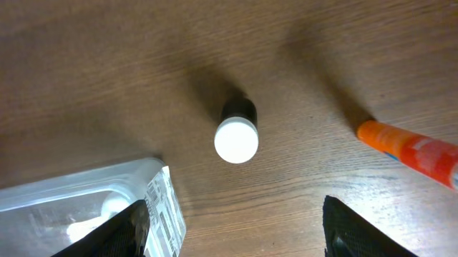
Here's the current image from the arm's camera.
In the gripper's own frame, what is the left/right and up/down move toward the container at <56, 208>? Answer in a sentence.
It's 0.229 m to the left and 0.154 m down.

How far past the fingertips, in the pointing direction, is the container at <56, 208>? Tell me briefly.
Approx. 0.161 m.

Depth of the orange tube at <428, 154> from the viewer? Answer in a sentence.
It's roughly 0.164 m from the lens.

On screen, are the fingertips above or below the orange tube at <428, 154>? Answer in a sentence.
The fingertips appear below the orange tube at <428, 154> in the photo.

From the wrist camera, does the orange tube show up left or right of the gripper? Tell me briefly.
Going by the photo, right.

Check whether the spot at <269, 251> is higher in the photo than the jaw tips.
No.

